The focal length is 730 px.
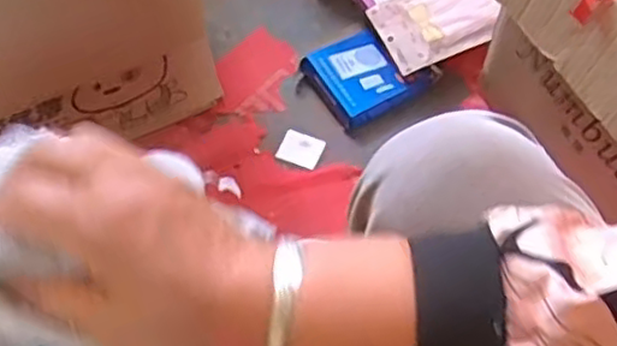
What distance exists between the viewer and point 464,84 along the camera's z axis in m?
1.027

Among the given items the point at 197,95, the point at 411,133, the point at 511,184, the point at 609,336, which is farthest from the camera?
the point at 197,95

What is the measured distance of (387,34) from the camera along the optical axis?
3.308 feet

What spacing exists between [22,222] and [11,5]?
0.495 meters

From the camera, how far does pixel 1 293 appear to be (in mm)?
280

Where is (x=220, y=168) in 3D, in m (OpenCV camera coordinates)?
(-0.115, -0.005, 0.953)

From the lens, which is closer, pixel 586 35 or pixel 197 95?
pixel 586 35

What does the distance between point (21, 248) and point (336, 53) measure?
0.789m

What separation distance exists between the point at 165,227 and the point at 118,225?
0.017 meters

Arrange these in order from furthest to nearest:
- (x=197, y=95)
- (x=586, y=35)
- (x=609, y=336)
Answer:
1. (x=197, y=95)
2. (x=586, y=35)
3. (x=609, y=336)

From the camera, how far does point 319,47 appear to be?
3.399 ft

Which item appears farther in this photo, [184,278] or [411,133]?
[411,133]

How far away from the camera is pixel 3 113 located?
31.39 inches

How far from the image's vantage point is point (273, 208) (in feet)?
3.133

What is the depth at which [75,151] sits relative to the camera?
28.9 centimetres

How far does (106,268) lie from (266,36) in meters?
0.834

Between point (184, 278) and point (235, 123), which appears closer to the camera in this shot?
point (184, 278)

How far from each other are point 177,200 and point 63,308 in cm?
6.0

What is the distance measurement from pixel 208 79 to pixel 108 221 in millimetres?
718

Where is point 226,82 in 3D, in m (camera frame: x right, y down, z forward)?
(-0.114, -0.126, 1.022)

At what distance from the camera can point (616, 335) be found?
0.265 meters

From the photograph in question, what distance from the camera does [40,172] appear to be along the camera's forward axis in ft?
0.917

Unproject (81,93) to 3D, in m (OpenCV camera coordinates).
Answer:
(-0.259, -0.091, 0.832)
